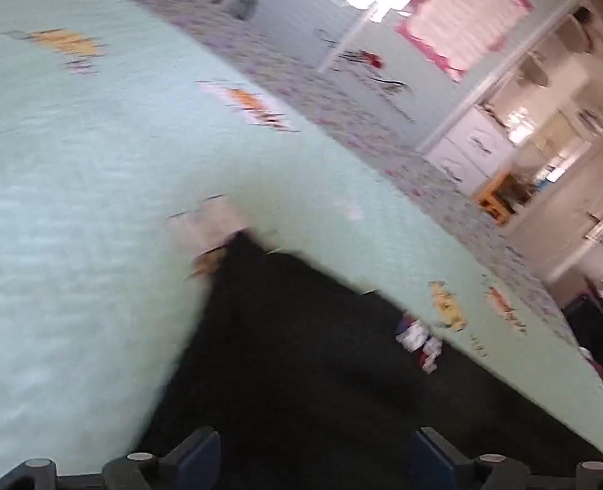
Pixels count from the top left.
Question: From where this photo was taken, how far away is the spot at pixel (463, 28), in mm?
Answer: 2197

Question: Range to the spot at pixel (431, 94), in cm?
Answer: 239.0

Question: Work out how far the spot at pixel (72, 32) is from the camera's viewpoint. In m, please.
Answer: 0.496

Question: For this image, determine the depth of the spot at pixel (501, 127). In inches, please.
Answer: 96.2

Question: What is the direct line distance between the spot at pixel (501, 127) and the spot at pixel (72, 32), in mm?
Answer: 2437

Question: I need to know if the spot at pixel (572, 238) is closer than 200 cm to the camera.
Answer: no

